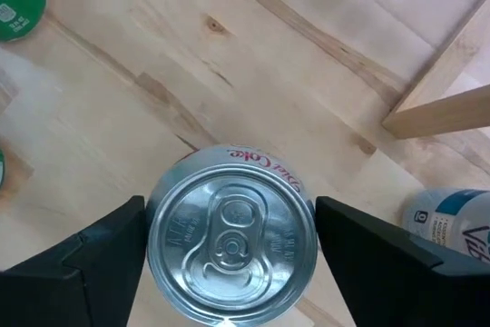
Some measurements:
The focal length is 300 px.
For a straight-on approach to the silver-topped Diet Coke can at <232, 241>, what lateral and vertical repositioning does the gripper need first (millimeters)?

4 mm left / 3 mm down

